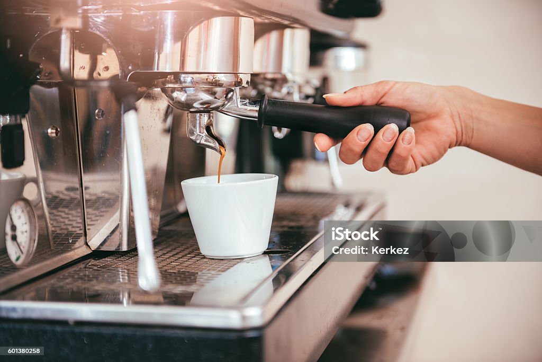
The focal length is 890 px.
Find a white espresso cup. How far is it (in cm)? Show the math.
Location: (231, 212)
Edges: (191, 220), (273, 205)
Span in pixels = √((273 − 191)² + (220 − 205)²) = 83 px
Physical span ≈ 6.6 cm
Depth = focal length × physical span ÷ span in pixels = 890 × 6.6 ÷ 83 = 70.8 cm
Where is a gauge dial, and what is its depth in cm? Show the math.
Location: (21, 232)
Edges: (20, 266), (21, 199)
Span in pixels = √((21 − 20)² + (266 − 199)²) = 67 px
Physical span ≈ 5.1 cm
Depth = focal length × physical span ÷ span in pixels = 890 × 5.1 ÷ 67 = 67.7 cm
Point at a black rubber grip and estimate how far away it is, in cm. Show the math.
Location: (328, 116)
Edges: (258, 114), (409, 120)
Span in pixels = √((409 − 258)² + (120 − 114)²) = 151 px
Physical span ≈ 12.6 cm
Depth = focal length × physical span ÷ span in pixels = 890 × 12.6 ÷ 151 = 74.3 cm
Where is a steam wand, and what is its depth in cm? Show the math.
Location: (137, 187)
Edges: (125, 82), (151, 290)
Span in pixels = √((151 − 125)² + (290 − 82)²) = 210 px
Physical span ≈ 14.3 cm
Depth = focal length × physical span ÷ span in pixels = 890 × 14.3 ÷ 210 = 60.6 cm
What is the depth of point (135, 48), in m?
0.695
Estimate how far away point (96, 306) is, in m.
0.590
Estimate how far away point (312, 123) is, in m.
0.732
